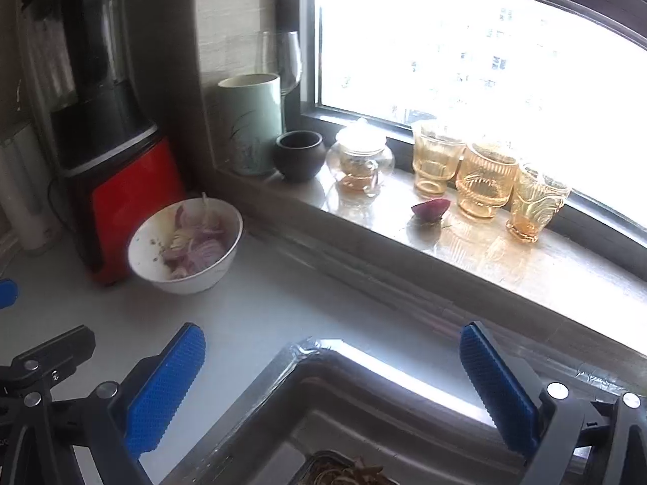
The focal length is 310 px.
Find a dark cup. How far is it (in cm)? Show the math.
Pixel: (300, 151)
Opposite edges: (273, 156), (325, 156)
Span in the image = 325 - 273 = 52 px
Real span: about 6.9 cm
Distance from the camera = focal length * real span / span in the image = 310 * 6.9 / 52 = 41.1 cm
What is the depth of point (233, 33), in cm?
36.3
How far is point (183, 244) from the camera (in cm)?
39.7
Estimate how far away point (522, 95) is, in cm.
34.3
